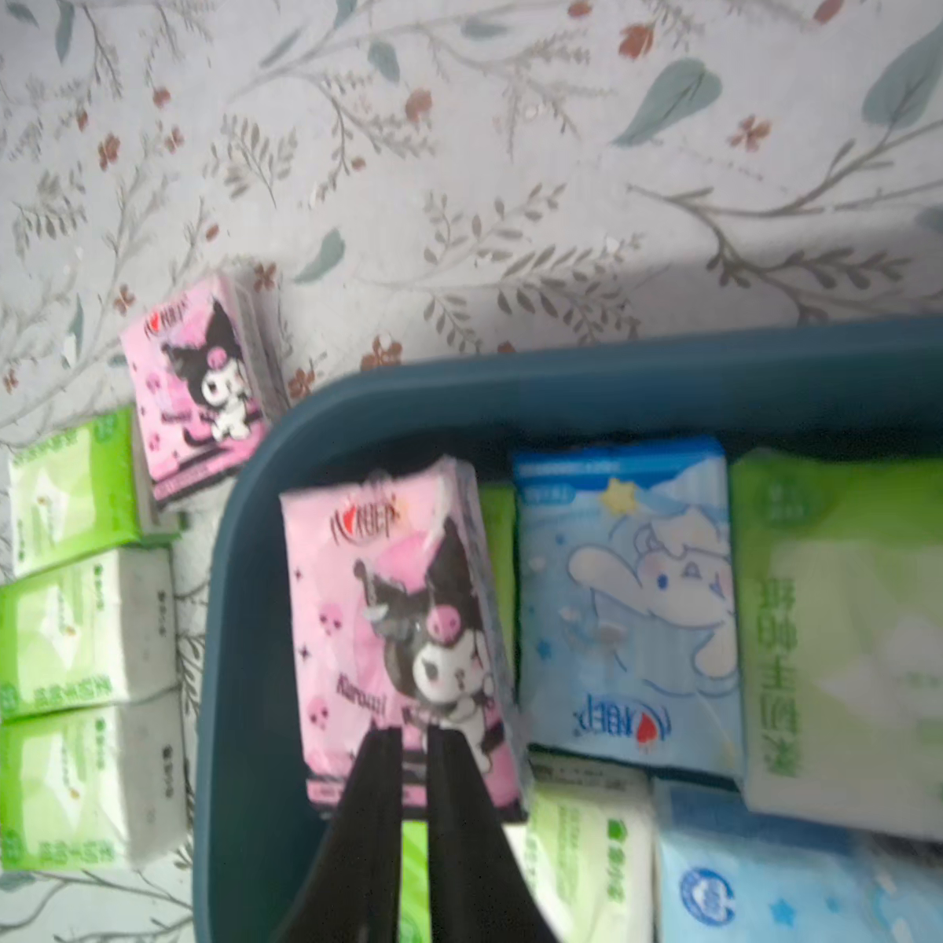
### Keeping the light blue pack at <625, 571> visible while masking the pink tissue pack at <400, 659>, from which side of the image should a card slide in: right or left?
left

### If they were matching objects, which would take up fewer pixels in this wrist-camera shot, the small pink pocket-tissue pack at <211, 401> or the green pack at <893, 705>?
the small pink pocket-tissue pack

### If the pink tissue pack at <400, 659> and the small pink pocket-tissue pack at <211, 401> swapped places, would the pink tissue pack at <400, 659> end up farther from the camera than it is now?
yes

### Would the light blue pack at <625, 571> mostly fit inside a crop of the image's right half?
yes

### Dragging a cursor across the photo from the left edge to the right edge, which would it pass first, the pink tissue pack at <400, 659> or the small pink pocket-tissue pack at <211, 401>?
the small pink pocket-tissue pack

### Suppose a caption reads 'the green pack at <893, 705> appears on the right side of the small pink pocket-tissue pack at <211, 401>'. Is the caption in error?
no

